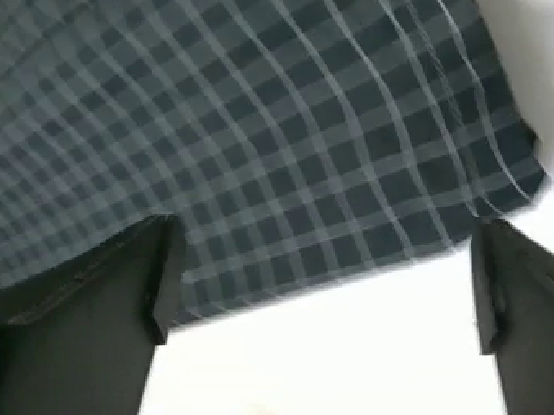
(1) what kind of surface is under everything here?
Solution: it's a plain, bright white surface.
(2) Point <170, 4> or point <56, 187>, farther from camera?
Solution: point <56, 187>
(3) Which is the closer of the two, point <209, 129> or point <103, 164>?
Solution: point <209, 129>
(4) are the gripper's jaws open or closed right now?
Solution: open, with a wide gap
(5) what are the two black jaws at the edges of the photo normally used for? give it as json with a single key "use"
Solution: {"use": "gripping and picking up objects"}
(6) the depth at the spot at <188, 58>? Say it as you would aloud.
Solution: twenty-six centimetres
